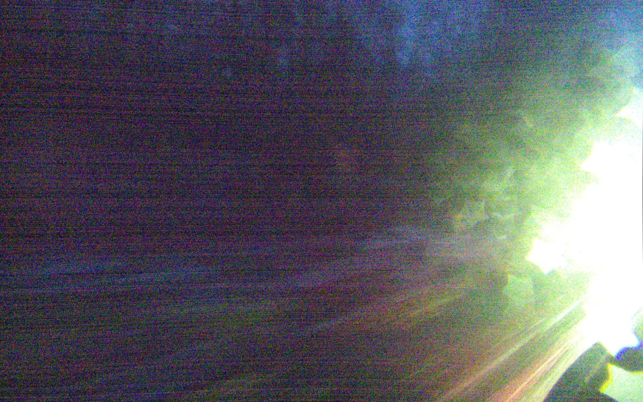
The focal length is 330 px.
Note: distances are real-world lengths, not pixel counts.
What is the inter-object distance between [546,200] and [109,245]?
2081 cm

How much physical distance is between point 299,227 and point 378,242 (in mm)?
1984

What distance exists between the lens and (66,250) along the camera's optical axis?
409 cm

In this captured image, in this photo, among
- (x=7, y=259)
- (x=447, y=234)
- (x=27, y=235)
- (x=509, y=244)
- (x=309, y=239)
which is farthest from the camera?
(x=447, y=234)

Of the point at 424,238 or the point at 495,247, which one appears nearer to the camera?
the point at 495,247

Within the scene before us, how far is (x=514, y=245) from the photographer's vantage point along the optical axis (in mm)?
7472

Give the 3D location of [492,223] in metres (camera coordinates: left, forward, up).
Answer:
(-5.00, 9.51, -0.73)

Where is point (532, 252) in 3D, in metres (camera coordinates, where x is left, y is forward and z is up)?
(-4.76, 7.35, -1.17)

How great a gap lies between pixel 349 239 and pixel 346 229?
0.67 metres

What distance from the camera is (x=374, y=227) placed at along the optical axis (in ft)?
27.9

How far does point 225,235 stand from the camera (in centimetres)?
612

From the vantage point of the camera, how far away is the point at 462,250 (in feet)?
23.5

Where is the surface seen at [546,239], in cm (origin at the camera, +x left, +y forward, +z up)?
(-589, 854, -103)

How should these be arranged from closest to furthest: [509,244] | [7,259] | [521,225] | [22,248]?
[7,259], [22,248], [509,244], [521,225]

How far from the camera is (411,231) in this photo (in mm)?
8565

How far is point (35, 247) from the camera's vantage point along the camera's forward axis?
4.10 meters

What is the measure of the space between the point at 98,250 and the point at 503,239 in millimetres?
7921

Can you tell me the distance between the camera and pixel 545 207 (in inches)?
613

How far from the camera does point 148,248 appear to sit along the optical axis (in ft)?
15.1

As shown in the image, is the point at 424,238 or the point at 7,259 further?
the point at 424,238

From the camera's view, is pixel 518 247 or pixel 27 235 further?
pixel 518 247

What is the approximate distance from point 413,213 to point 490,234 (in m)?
3.81

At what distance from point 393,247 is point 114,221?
527 cm
